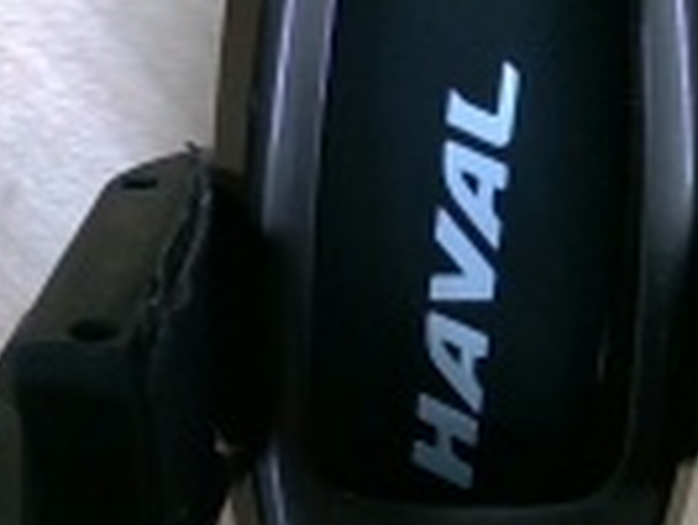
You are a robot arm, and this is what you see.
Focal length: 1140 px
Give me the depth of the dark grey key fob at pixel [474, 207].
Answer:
About 7.9 cm.
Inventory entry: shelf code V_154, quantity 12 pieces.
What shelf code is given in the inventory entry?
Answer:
The shelf code is V_154.
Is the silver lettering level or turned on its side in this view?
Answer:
Turned on its side
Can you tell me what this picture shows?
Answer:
It is a blurry close-up of a glossy black object with a greyish rim and the silver word HAVAL on it, next to a matte black part with small holes, over a pale surface.
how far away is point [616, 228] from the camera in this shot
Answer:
About 7.9 cm.
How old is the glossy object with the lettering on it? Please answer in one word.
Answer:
Unknown
